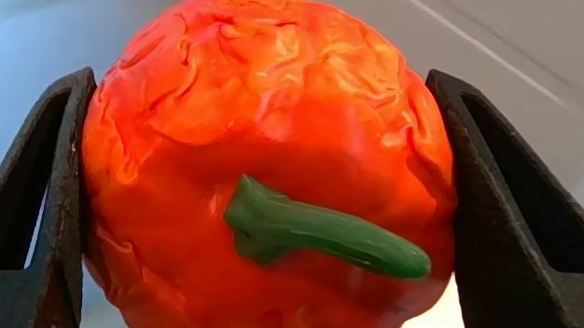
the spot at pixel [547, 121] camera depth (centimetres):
33.7
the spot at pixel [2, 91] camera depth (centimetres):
66.7
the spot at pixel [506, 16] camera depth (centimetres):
32.5
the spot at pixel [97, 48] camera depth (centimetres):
70.1
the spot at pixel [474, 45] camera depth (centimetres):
34.7
